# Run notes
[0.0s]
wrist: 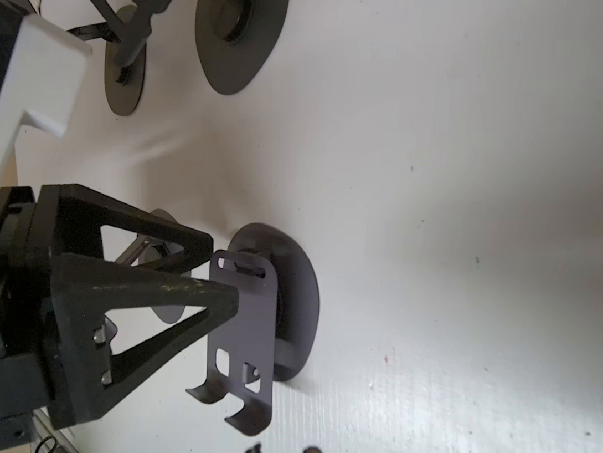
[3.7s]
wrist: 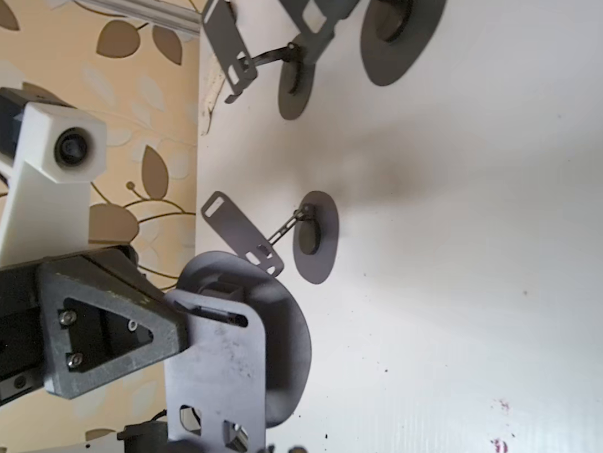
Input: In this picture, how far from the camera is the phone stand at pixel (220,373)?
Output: 0.176 meters.
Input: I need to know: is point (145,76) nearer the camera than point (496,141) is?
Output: No.
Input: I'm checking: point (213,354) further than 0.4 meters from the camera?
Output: No.
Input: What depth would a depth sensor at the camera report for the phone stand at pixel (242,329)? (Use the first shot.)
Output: 0.202 meters.
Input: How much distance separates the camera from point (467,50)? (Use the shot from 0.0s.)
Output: 0.143 meters.
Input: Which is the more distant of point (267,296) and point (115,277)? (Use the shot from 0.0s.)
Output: Point (267,296).
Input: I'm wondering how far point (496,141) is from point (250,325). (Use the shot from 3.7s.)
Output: 0.160 meters.
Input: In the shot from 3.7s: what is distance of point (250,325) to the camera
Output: 0.170 meters.
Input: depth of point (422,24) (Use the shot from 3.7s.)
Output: 0.268 meters.
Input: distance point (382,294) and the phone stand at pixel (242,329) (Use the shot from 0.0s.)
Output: 0.082 meters.
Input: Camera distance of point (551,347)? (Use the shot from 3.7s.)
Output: 0.178 meters.
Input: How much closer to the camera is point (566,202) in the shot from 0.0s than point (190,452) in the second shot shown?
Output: 0.057 meters.
